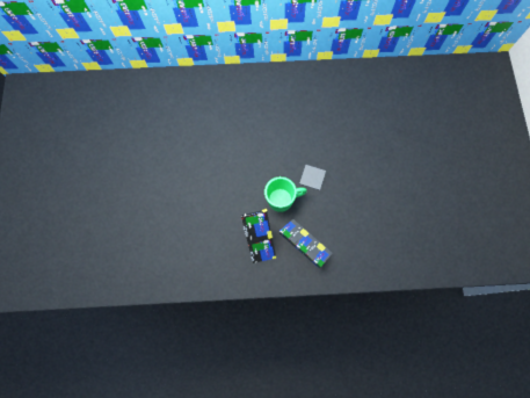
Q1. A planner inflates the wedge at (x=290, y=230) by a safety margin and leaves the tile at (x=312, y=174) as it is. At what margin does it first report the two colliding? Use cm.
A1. About 10.9cm.

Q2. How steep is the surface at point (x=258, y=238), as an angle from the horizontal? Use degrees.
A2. About 51 degrees.

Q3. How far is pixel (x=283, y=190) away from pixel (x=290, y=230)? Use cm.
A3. About 12.8cm.

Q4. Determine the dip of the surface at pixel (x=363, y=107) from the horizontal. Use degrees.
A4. About 0 degrees.

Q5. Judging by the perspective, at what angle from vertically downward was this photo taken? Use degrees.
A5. About 17 degrees.

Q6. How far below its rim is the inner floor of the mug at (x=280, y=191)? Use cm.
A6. About 7.6cm.

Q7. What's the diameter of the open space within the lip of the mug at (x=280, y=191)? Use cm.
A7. About 7.8cm.

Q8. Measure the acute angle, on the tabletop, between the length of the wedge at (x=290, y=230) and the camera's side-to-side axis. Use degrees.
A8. About 42 degrees.

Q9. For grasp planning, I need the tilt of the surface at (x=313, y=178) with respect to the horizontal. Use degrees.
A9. About 0 degrees.

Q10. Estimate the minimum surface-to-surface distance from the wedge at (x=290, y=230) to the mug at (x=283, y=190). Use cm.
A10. About 3.3cm.

